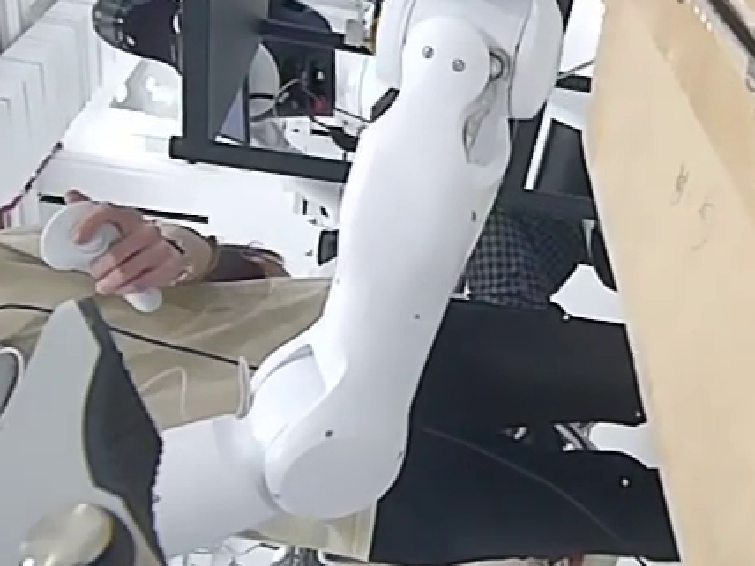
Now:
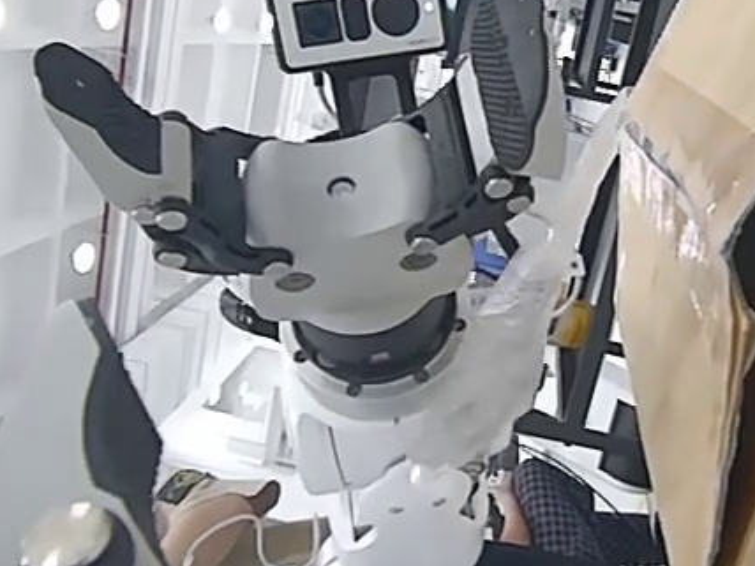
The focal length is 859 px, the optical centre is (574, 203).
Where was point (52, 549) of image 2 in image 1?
on the gripper
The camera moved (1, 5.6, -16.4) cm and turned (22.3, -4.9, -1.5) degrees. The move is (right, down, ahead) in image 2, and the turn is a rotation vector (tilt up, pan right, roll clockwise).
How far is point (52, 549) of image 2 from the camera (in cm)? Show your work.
Match in image 1: it moves with the camera, so can't triangulate
Depth by eye ≈ 7.5 cm
